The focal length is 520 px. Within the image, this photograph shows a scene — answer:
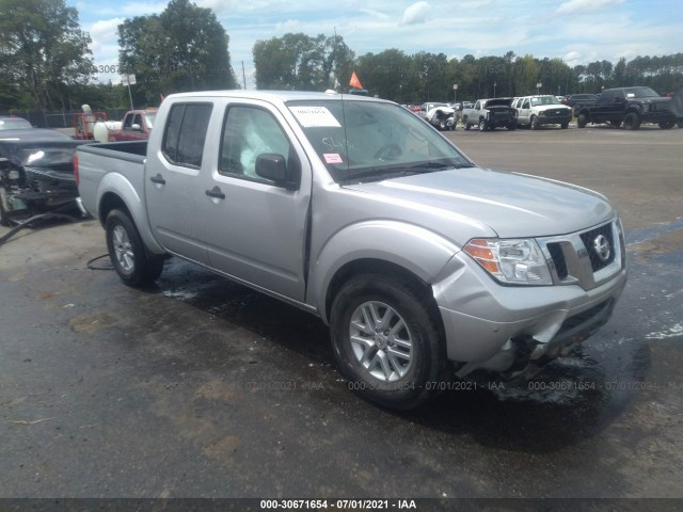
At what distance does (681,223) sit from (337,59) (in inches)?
2315

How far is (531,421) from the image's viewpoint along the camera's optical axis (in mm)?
3070

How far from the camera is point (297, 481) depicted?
2609 millimetres

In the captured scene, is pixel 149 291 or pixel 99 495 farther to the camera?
pixel 149 291

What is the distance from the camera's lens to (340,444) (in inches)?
114

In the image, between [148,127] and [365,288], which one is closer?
[365,288]

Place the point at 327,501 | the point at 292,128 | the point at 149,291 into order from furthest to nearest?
the point at 149,291, the point at 292,128, the point at 327,501

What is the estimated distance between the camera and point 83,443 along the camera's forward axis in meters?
2.95

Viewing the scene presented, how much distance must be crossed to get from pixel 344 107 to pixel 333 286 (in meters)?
1.55

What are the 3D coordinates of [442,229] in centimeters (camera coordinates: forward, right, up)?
(280, 54, 14)

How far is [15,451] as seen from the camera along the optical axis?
2.91 meters

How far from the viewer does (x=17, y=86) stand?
5994cm

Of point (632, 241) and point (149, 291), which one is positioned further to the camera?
point (632, 241)

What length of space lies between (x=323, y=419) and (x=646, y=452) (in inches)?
69.1

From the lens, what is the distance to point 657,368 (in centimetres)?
363

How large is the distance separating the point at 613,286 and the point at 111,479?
2952mm

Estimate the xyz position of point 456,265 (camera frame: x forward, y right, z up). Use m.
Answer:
(2.70, 0.59, -0.05)

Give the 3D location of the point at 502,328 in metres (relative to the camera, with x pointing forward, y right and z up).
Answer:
(2.61, 0.80, -0.36)

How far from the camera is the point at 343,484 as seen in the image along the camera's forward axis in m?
2.58

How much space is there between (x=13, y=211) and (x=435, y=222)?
9.55 metres

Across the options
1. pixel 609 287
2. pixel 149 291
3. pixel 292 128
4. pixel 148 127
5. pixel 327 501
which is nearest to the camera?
pixel 327 501

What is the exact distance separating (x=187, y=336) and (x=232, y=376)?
2.86 feet

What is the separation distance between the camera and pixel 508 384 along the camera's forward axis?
3395mm
